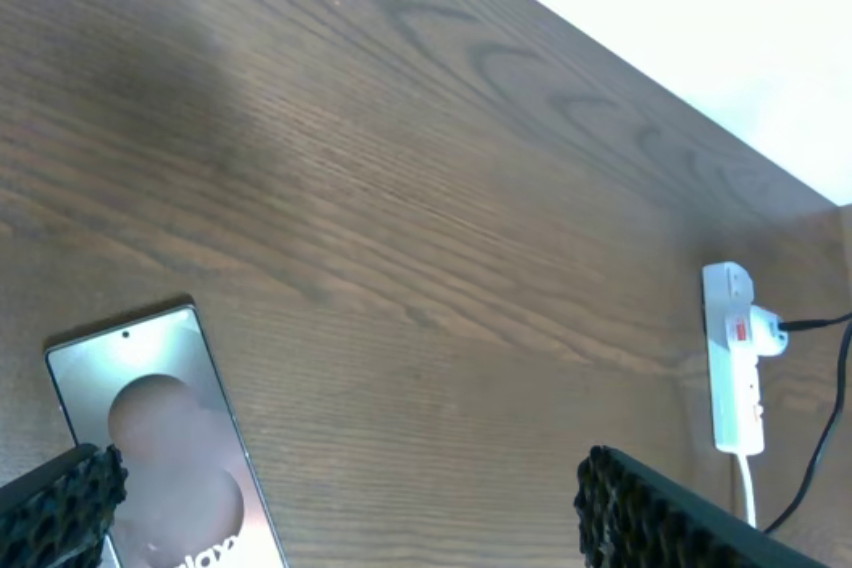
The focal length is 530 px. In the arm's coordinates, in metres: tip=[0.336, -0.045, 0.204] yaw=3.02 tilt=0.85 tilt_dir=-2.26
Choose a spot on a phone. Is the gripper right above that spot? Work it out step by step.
Phone: pixel (141, 389)
Going straight down, the gripper lands at: (139, 432)
Gap right in the image ≈ -0.002 m
Gap up in the image ≈ 0.022 m
Image right, in the arm's axes = (cos(yaw), sin(yaw)) = (cos(3.02), sin(3.02)) = (-0.993, 0.121)
Image up, in the arm's axes = (-sin(yaw), cos(yaw)) = (-0.121, -0.993)
Move = gap right × image right + gap up × image up = -0.002 × (-0.993, 0.121) + 0.022 × (-0.121, -0.993) = (-0.001, -0.022) m
Target = tip + move = (0.336, -0.045) + (-0.001, -0.022) = (0.335, -0.067) m
Length of the move = √((-0.001)² + (-0.022)²) = 0.022 m
Lined up (within 0.02 m)? 0.022 ≥ 0.02, so no
